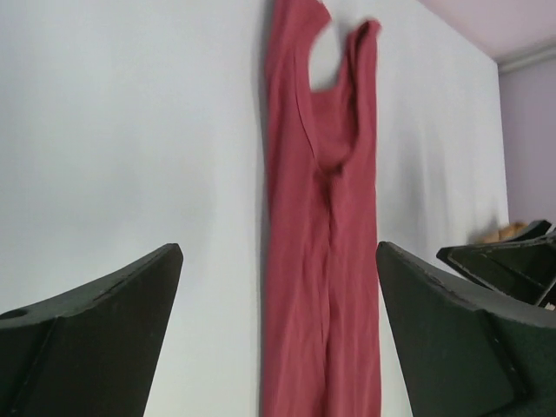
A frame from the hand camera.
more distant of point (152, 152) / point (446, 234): Point (446, 234).
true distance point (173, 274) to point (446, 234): 46.6 centimetres.
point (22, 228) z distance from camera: 18.5 centimetres.
